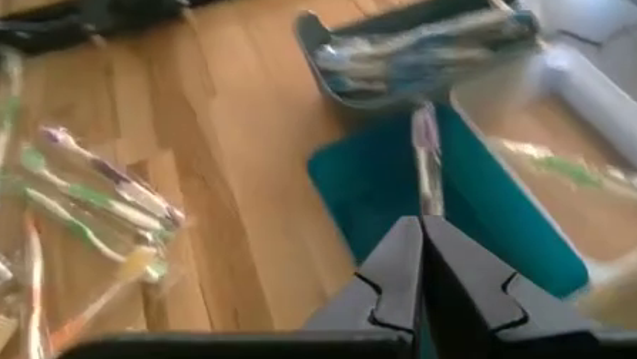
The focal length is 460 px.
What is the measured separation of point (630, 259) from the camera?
25.3 cm

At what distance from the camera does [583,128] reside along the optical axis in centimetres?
38.8

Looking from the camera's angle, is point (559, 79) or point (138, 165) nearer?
point (559, 79)

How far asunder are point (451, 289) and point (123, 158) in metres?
0.445

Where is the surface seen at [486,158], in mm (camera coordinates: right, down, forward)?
(127, -15, 333)

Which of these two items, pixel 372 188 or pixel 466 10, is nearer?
pixel 372 188

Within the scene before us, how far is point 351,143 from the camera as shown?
1.191 ft

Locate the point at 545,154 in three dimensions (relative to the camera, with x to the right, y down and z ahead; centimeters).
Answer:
(19.1, -2.1, 36.7)

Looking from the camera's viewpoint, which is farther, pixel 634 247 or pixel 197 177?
pixel 197 177

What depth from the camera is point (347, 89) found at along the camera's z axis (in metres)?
0.452

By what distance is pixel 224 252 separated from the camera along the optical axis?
393mm

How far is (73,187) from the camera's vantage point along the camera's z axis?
450mm

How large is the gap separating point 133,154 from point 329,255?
0.226 meters

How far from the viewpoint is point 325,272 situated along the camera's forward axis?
36.8 centimetres

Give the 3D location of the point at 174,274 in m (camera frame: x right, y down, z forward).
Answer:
(-0.112, 0.075, 0.389)

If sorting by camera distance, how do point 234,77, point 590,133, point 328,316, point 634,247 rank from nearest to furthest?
point 328,316, point 634,247, point 590,133, point 234,77

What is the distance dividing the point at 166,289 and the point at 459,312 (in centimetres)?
34.6

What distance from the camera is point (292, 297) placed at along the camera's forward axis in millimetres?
361

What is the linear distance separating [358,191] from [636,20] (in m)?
1.869

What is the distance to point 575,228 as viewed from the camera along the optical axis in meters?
0.346

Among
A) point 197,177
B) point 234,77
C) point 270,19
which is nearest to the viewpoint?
point 197,177

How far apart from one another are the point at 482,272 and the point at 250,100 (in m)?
0.440

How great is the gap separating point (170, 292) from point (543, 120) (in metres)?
0.355
